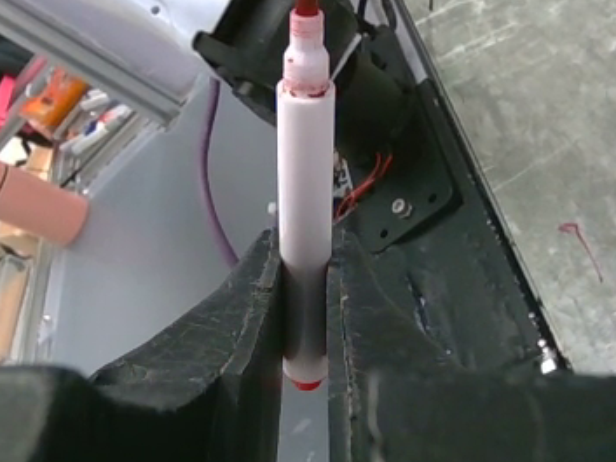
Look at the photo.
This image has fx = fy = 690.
Estimate how far from the lens the surface at column 541, row 108 is. (in centimetres) Tell me briefly.
Answer: Estimated at 39.9 cm.
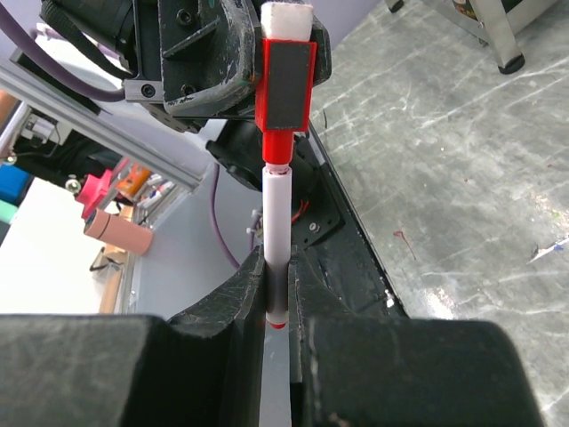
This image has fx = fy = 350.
Estimate how far from the lens the surface at column 473, row 28 is. (in centimetres) Tell me briefly.
Answer: Estimated at 39.2 cm.
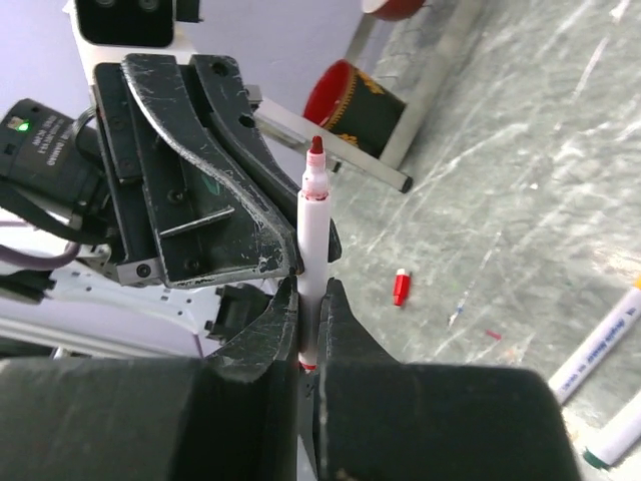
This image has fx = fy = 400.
Estimate how far from the lens the surface at column 429, row 243 is. (in centimetres) Tell me briefly.
Answer: Estimated at 43.1 cm.
